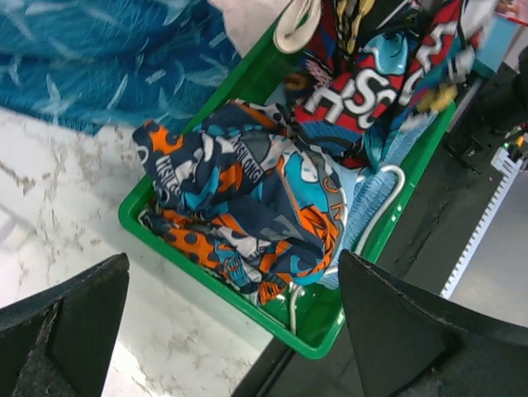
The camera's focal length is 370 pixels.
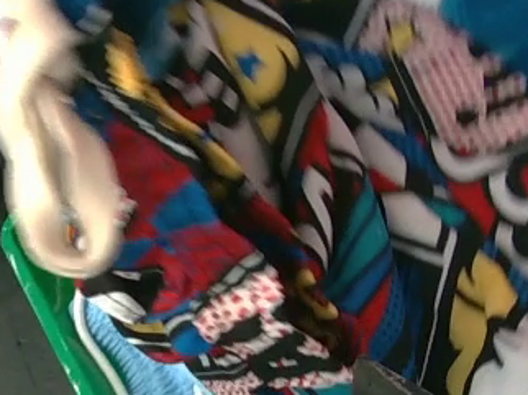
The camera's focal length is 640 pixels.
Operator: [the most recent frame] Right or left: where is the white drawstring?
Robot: left
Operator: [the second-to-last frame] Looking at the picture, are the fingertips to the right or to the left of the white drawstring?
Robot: left
